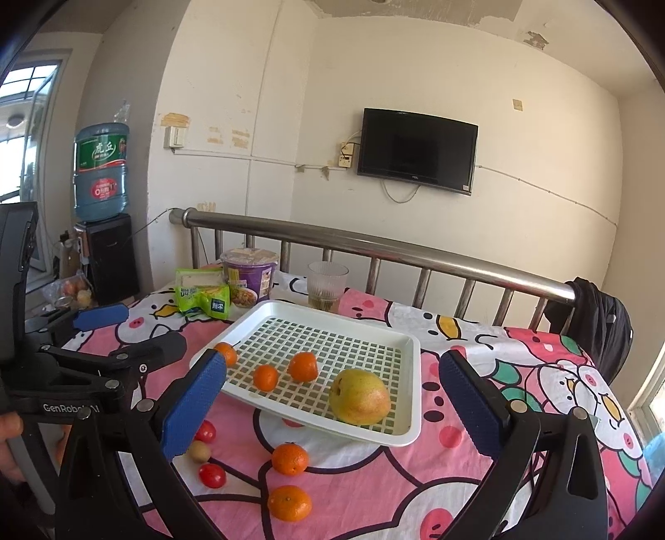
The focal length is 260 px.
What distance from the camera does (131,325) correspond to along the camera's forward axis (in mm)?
385

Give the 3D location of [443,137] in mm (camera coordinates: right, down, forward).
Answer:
(701, -869, 1306)

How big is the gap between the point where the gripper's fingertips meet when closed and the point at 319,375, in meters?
0.264

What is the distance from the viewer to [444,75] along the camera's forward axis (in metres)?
1.201

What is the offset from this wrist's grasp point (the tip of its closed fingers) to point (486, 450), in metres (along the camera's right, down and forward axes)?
(0.052, 0.023, -0.069)

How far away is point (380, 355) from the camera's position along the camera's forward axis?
1.403ft

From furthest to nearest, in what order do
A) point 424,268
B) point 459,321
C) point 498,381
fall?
point 424,268 > point 459,321 > point 498,381

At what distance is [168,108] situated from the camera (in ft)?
2.234

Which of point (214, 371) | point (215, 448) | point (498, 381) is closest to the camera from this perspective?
point (214, 371)

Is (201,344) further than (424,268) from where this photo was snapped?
No

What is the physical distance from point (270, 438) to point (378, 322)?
14.28 inches

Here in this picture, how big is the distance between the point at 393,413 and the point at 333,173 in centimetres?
166.9

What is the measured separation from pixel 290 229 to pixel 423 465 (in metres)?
0.677

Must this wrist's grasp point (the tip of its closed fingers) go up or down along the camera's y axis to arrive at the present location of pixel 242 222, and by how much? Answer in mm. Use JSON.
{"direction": "up", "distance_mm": 215}

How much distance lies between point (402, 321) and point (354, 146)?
1.396 meters

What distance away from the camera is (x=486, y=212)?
4.663 ft

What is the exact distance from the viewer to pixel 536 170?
46.76 inches

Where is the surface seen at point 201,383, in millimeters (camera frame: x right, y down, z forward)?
(-50, 41, 84)

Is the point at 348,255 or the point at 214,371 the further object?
the point at 348,255

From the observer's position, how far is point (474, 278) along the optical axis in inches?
24.52

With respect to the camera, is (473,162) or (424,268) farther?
(473,162)

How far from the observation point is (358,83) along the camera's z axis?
1413mm

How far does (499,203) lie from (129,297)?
6.991 ft

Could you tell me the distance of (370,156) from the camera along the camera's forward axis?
1.507 meters

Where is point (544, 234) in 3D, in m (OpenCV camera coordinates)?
(1.485, -0.295, 1.296)

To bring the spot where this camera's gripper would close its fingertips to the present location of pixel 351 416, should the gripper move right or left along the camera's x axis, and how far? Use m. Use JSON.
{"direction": "right", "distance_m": 0.022}

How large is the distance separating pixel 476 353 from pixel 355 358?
0.275 m
